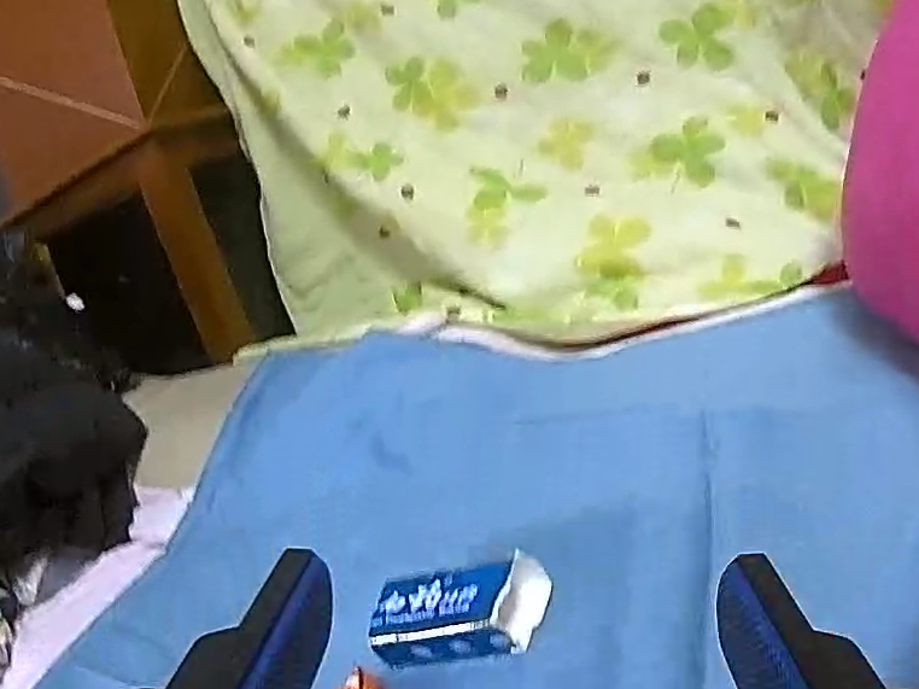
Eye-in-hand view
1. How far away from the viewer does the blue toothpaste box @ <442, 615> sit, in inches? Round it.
15in
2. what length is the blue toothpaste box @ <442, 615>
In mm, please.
103mm
